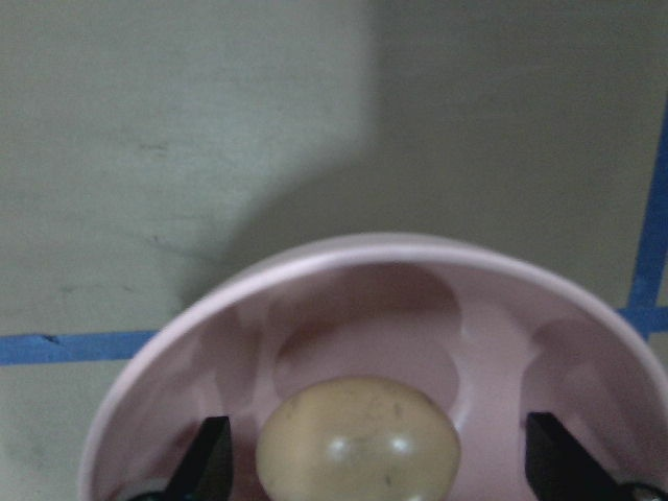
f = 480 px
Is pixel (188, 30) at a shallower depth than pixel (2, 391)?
yes

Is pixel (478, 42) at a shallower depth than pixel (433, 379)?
yes

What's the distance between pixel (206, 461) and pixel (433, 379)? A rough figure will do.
8 cm

